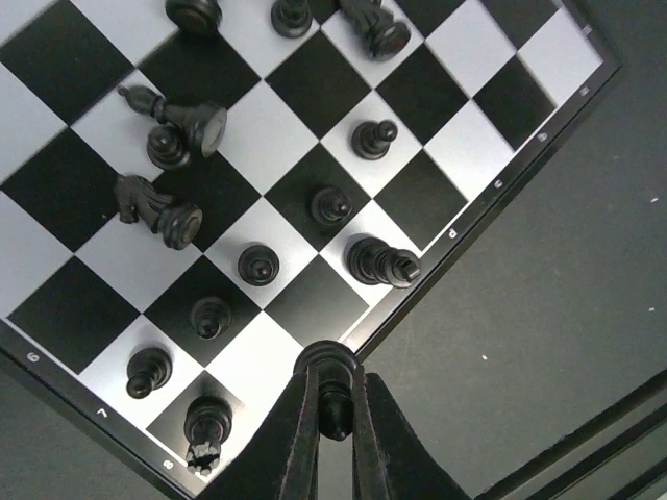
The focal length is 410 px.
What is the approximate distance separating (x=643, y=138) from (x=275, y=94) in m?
0.199

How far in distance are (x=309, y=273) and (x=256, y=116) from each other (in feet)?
0.211

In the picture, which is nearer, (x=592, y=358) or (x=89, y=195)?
(x=89, y=195)

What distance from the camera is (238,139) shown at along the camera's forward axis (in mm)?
155

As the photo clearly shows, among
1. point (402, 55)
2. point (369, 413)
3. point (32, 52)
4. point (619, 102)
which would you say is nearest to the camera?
point (369, 413)

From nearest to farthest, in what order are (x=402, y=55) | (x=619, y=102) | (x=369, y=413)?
(x=369, y=413)
(x=402, y=55)
(x=619, y=102)

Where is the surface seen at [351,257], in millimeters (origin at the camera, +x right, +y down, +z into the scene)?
(7, 2, 163)

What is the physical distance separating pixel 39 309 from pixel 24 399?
0.041 m

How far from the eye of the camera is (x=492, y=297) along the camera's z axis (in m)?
0.202

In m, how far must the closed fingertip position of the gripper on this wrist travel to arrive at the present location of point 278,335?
0.071

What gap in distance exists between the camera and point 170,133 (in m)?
0.130

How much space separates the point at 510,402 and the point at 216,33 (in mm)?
216

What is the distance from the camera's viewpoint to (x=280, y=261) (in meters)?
0.161

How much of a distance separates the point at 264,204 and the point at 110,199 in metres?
0.055

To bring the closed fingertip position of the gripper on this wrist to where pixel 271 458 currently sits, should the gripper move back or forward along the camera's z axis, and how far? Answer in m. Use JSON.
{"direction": "back", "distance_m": 0.039}

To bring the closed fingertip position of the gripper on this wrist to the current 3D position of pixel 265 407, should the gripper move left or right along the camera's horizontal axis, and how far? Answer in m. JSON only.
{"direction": "left", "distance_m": 0.029}

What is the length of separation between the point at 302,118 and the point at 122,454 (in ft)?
0.482

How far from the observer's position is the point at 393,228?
171mm

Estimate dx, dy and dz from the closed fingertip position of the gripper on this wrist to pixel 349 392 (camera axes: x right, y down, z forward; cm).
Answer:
(0.3, 0.0, 0.0)

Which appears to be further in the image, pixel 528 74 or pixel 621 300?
pixel 621 300

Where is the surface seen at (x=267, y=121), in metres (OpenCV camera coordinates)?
(-0.026, -0.051, 0.157)

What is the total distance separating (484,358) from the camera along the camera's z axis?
8.02 inches

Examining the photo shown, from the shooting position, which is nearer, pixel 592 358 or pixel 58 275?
pixel 58 275

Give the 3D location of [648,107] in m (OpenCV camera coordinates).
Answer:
(0.169, -0.078, 0.218)

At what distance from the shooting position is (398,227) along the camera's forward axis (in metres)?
0.172

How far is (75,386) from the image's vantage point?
0.148m

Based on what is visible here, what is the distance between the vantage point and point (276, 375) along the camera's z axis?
0.538ft
